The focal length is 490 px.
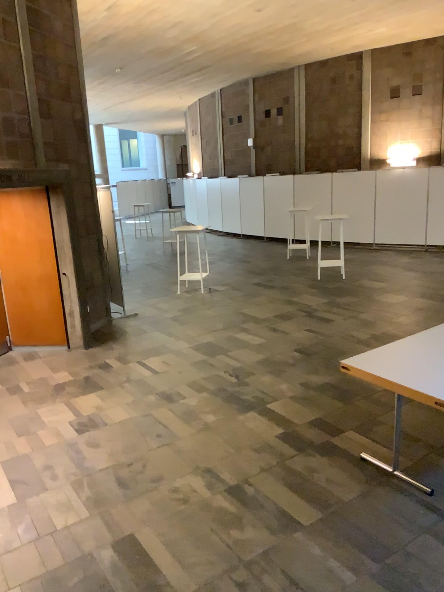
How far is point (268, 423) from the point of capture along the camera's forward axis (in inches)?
163

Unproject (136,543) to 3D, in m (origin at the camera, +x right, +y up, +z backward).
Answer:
(-0.50, -1.50, -2.88)

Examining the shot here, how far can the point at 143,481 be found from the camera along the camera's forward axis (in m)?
3.45

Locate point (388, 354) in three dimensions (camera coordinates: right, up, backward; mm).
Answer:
(1231, -473, -3600)

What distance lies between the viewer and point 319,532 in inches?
114

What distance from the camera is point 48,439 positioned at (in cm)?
406

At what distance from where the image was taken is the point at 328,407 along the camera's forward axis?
4.34m

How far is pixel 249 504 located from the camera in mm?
3162

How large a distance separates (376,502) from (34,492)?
229cm

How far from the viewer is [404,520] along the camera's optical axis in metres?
2.94

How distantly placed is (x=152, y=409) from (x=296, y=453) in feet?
4.77

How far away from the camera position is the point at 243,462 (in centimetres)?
361

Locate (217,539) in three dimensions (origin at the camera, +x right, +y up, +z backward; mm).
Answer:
(-21, -1471, -2889)

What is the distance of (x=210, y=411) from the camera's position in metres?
4.41

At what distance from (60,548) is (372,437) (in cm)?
236
